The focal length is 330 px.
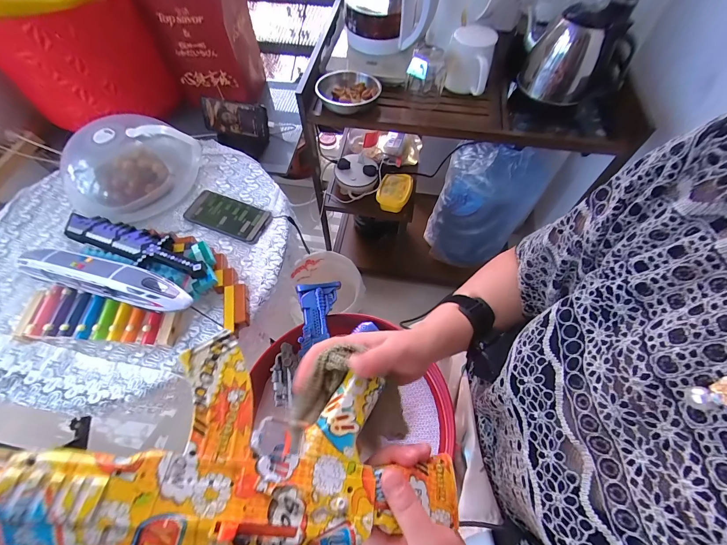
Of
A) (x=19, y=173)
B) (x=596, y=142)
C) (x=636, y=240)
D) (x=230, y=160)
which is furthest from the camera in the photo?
(x=19, y=173)

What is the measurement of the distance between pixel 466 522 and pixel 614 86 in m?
0.681

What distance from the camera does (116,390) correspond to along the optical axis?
0.451 metres

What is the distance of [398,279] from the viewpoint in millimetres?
1104

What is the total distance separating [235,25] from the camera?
69.3cm

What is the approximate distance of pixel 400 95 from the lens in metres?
0.621

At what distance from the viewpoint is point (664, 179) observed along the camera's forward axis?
206 millimetres

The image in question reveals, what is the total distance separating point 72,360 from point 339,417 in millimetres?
452

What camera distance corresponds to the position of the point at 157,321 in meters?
0.482

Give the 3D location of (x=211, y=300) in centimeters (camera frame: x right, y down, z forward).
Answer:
(-24.6, 4.5, 52.7)

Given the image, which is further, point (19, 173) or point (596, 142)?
point (19, 173)

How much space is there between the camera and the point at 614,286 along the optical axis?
0.220 meters

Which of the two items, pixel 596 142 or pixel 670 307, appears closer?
pixel 670 307

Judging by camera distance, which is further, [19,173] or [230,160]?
[19,173]

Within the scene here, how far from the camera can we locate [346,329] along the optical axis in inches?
21.80

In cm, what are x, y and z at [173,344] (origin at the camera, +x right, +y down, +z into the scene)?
(-28.3, 10.7, 48.4)

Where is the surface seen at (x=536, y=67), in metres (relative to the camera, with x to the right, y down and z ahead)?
(0.307, -0.364, 0.579)

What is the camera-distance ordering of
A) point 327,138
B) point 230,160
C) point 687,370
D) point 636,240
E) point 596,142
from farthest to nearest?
point 327,138 > point 230,160 > point 596,142 > point 636,240 > point 687,370

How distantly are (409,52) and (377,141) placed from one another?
27.6 cm

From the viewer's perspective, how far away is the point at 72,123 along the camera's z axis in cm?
70.3

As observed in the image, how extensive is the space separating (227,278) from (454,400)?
1.291ft

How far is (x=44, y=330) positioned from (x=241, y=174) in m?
0.391

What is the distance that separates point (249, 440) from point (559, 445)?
8.72 inches
